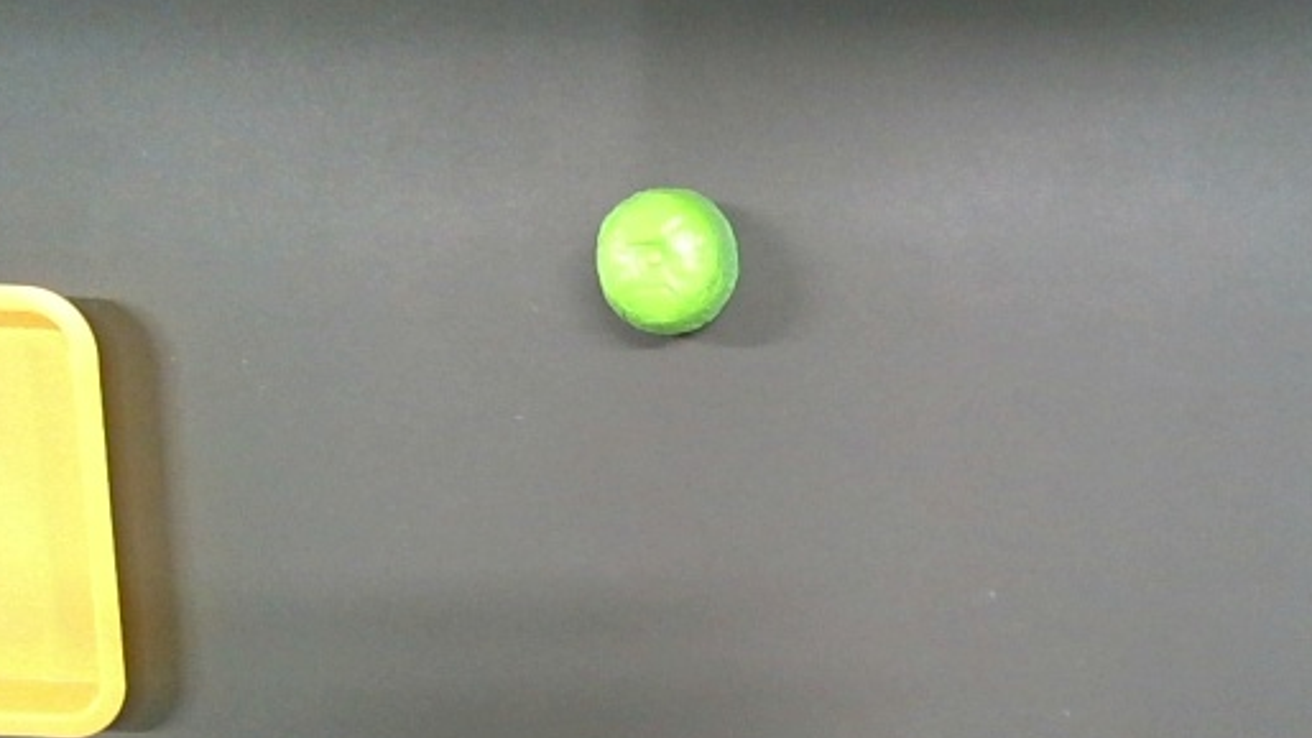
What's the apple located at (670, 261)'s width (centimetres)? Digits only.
7.4
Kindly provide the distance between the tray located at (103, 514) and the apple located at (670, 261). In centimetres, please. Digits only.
37.2
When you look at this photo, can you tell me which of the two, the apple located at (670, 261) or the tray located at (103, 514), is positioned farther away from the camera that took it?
tray
